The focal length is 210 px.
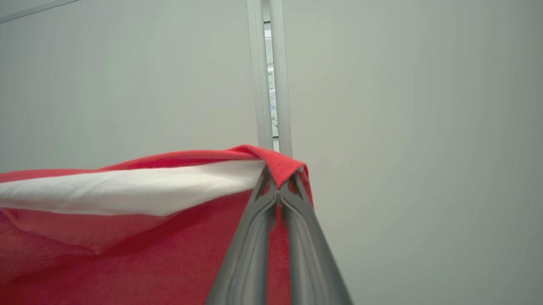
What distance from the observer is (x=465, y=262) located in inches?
19.00

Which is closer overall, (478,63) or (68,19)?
(478,63)

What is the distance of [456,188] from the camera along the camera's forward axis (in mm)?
471

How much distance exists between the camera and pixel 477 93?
447mm

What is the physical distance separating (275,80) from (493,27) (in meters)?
0.493

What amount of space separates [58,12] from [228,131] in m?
0.536

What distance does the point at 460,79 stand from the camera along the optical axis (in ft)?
1.468

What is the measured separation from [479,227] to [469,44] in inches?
16.51

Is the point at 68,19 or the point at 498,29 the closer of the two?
the point at 498,29

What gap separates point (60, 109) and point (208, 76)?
16.46 inches

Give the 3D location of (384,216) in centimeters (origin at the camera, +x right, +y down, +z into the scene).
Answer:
(27.2, 15.7, 50.0)

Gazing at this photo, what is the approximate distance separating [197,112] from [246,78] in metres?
0.141

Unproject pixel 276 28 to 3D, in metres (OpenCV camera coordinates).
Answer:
(0.010, -0.277, 0.466)

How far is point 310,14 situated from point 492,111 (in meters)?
0.461

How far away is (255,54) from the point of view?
1.547 feet

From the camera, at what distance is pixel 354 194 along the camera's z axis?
50.4 centimetres

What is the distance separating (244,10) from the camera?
456mm

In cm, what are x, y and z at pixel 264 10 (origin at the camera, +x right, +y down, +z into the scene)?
(-1.6, -31.5, 46.2)

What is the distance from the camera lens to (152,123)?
0.505m

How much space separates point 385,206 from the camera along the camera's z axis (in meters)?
0.497
